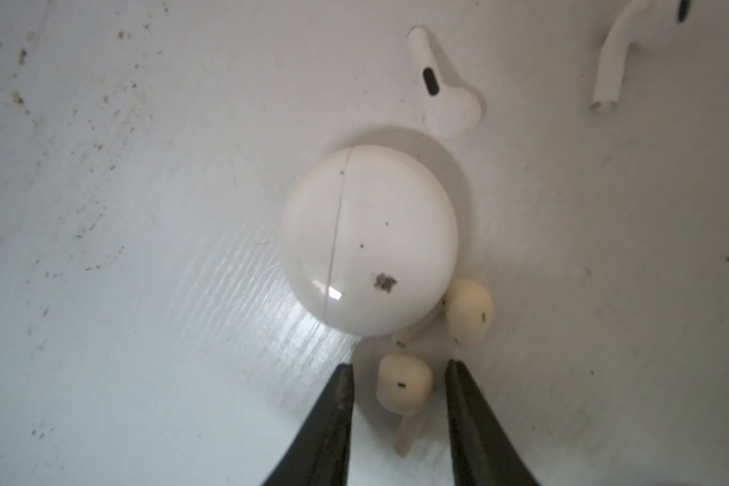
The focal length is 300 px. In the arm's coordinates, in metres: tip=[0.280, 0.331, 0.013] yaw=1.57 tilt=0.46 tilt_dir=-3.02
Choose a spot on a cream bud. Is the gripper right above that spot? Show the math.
Cream bud: pixel (404, 383)
Spot straight below the gripper: (396, 381)
Offset right in the image ≈ 0.002 m
Offset up in the image ≈ 0.000 m
Image right, in the arm's axes = (cos(yaw), sin(yaw)) = (cos(1.57), sin(1.57)) = (0.001, 1.000)
Image up, in the arm's axes = (-sin(yaw), cos(yaw)) = (-1.000, 0.001)
Move = offset right * image right + offset up * image up = 0.002 * (0.001, 1.000) + 0.000 * (-1.000, 0.001) = (0.000, 0.002) m
Goal = tip + move = (0.280, 0.331) + (0.000, 0.002) = (0.280, 0.333) m
Length of the move = sqrt(0.000^2 + 0.002^2) = 0.002 m
Lined up (within 0.02 m)? 0.002 < 0.02, so yes
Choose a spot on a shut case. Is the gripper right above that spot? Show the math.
Shut case: pixel (367, 241)
Spot straight below the gripper: (396, 381)
Offset right in the image ≈ -0.007 m
Offset up in the image ≈ 0.042 m
Image right, in the arm's axes = (cos(yaw), sin(yaw)) = (cos(1.57), sin(1.57)) = (0.001, 1.000)
Image up, in the arm's axes = (-sin(yaw), cos(yaw)) = (-1.000, 0.001)
Move = offset right * image right + offset up * image up = -0.007 * (0.001, 1.000) + 0.042 * (-1.000, 0.001) = (-0.042, -0.007) m
Goal = tip + move = (0.280, 0.331) + (-0.042, -0.007) = (0.238, 0.324) m
Length of the move = sqrt((-0.042)^2 + (-0.007)^2) = 0.043 m
Lined up (within 0.02 m)? 0.043 >= 0.02, so no
